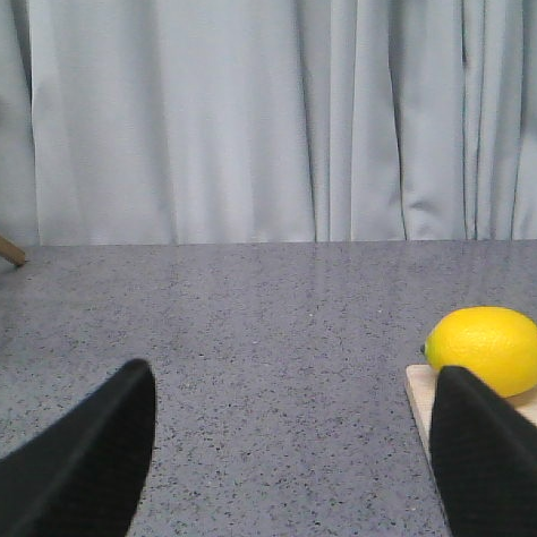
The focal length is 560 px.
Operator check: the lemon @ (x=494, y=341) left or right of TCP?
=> It's right for the lemon @ (x=494, y=341).
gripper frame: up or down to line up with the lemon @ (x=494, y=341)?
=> Move the gripper down.
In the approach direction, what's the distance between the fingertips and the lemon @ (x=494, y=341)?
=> I'd say 247 millimetres.
